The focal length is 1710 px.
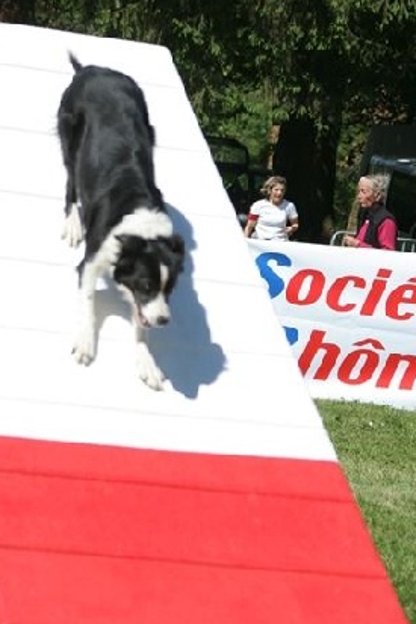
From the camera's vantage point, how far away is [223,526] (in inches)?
264

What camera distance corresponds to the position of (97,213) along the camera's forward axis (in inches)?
305

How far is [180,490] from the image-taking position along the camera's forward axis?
6786mm

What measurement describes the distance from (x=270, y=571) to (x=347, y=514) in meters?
0.57

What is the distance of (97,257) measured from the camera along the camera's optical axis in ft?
24.8

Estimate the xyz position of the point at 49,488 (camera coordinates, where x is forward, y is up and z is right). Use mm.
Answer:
(6555, -676, -606)

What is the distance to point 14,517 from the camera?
6364 mm

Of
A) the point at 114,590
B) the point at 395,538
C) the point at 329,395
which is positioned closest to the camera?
the point at 114,590

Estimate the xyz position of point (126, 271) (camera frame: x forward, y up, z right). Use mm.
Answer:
(7442, 178, -356)

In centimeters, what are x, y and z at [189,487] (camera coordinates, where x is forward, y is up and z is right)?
(681, -70, -7)

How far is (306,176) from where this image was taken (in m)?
29.0

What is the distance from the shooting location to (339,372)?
15.4 m

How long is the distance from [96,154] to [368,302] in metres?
7.56

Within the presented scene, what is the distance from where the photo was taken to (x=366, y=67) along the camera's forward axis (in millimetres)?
25717

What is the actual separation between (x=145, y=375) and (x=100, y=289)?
0.61 m

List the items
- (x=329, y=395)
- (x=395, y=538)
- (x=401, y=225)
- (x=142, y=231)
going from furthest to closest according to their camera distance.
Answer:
1. (x=401, y=225)
2. (x=329, y=395)
3. (x=395, y=538)
4. (x=142, y=231)

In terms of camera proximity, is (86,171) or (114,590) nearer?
(114,590)

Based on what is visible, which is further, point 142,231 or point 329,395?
point 329,395

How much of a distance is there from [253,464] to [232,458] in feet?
0.30

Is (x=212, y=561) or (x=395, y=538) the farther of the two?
(x=395, y=538)

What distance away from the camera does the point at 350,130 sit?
4844 centimetres

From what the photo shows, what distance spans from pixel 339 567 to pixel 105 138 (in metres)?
2.64

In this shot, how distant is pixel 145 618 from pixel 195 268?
2497 mm
